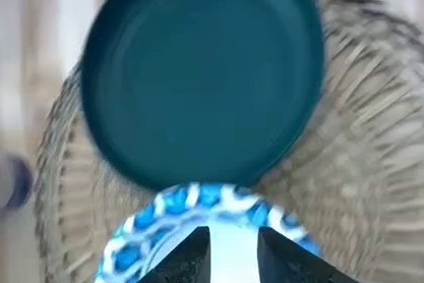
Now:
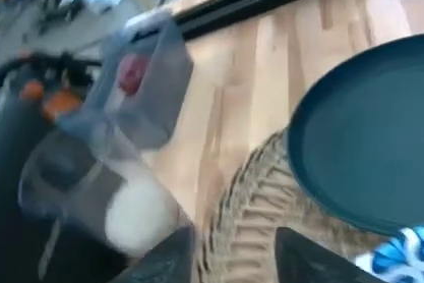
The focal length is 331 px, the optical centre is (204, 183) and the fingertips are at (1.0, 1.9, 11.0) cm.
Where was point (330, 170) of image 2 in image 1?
[125, 118]
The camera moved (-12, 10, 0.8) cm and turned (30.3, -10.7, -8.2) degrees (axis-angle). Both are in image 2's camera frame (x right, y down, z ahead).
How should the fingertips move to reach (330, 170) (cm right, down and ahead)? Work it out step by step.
In image 1: (125, 118)
Lens distortion: small
With the camera's turn undone = (125, 118) rotated by (-30.3, 10.7, 8.2) degrees = (185, 291)
Disparity in x = 185 - 330 = -145 px
Pixels from centre = 185 - 204 = -19 px
Depth = (focal length · move right - pixels from centre · move ahead) / disparity = (331 · (-12) - (-19) · 0.8) / (-145) = (-3972 - (-15.2)) / (-145) = -3956.8 / (-145) = 27.3 cm
Right of the camera = (x - centre x) · depth / focal length = (330 - 204) · 27.3 / 331 = 10.4 cm
Down from the camera = (y - centre y) · depth / focal length = (170 - 183) · 27.3 / 331 = -1.1 cm
Offset = (right, down, depth) - fingertips = (10.4, -1.1, 27.3) - (1.0, 1.9, 11.0) = (9.4, -3.0, 16.3) cm
Between the fingers? no
